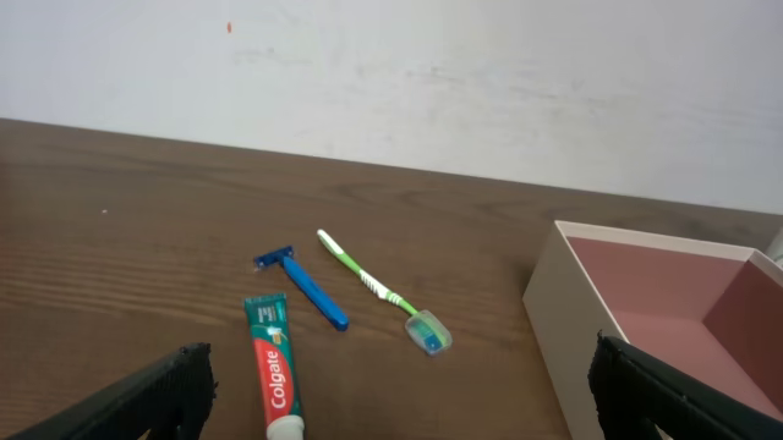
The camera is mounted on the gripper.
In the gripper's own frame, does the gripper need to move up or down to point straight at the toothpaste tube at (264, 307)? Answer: It's down in the gripper's frame.
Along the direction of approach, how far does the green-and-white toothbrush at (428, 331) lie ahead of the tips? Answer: 17.6 cm or so.
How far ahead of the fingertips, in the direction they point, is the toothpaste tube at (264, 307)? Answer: It's 18.5 cm.
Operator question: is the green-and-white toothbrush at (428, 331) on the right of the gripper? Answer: yes
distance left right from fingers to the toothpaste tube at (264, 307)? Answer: Around 10.4 cm left.
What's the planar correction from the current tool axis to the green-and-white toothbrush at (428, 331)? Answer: Move 2.7 cm right and 14.7 cm down.
